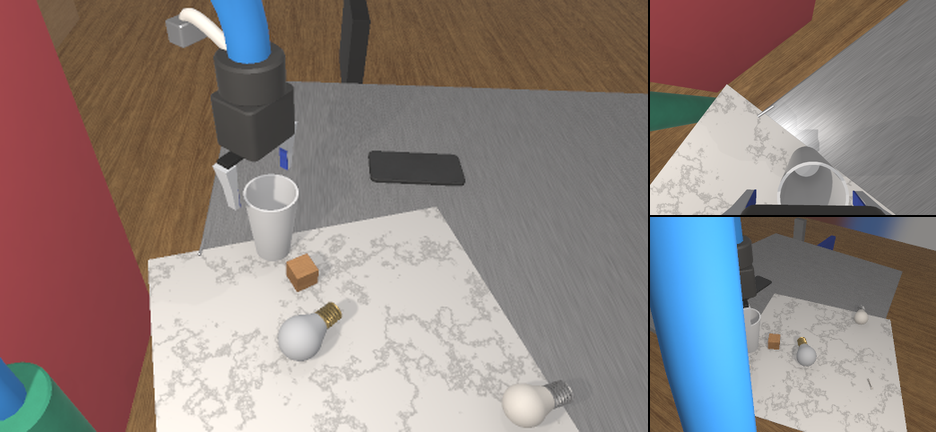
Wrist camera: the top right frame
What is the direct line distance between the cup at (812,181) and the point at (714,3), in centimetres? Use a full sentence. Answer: The actual distance between the cup at (812,181) and the point at (714,3) is close to 55.4 centimeters.
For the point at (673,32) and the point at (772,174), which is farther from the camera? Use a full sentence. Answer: Looking at the point at (673,32) and the point at (772,174), the one further back is the point at (673,32).
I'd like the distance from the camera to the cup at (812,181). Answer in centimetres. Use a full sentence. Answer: The camera's distance to the cup at (812,181) comes out to 26.7 centimeters.
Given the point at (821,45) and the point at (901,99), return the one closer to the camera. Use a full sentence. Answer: For the point at (821,45) versus the point at (901,99), closer to the camera is the point at (901,99).
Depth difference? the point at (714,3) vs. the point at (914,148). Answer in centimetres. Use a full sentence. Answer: With the point at (914,148) set to zero depth, the point at (714,3) sits at 24.8 centimeters.
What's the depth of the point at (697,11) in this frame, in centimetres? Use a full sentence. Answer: The point at (697,11) is at a depth of 51.9 centimeters.
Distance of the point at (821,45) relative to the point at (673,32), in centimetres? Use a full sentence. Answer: The direct distance between the point at (673,32) and the point at (821,45) works out to 89.3 centimeters.
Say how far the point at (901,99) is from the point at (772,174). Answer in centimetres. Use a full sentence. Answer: From the point at (901,99) to the point at (772,174) it is 23.4 centimeters.
